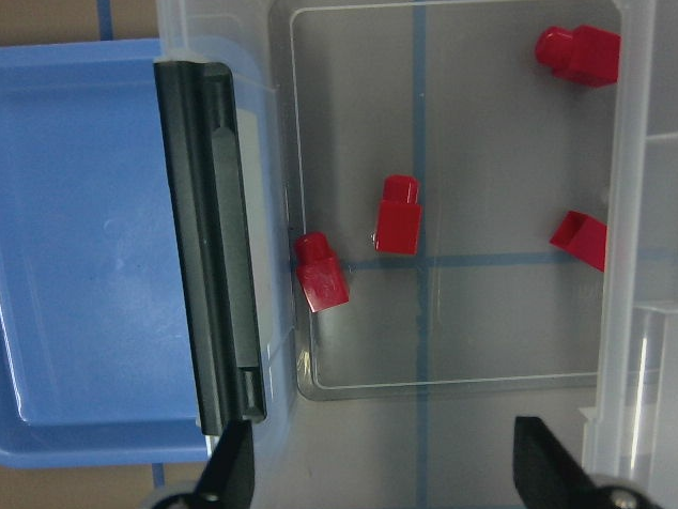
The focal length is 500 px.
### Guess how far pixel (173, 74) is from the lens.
8.5 inches

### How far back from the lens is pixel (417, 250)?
15.9 inches

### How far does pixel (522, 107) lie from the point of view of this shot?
15.0 inches

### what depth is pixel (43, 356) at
16.6 inches

